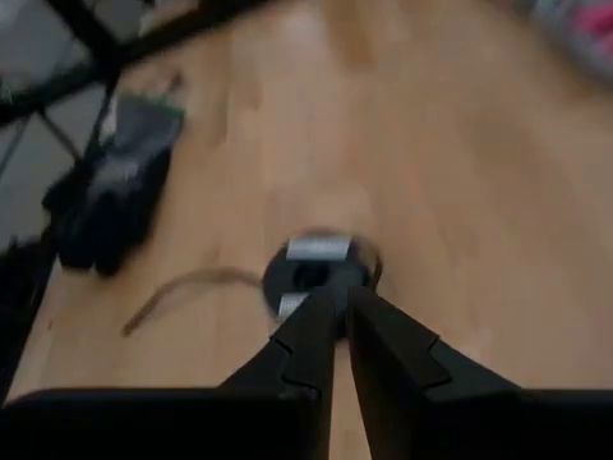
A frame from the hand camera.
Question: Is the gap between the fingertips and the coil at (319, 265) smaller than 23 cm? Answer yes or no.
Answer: yes

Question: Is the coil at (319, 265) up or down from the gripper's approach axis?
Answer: down

